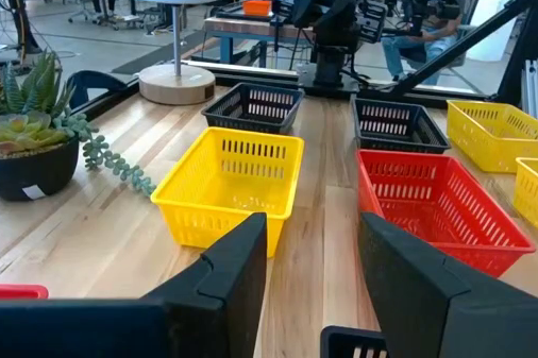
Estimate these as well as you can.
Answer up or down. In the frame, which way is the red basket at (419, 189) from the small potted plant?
down
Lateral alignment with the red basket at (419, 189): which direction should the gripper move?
right
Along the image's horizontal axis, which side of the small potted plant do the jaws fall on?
right
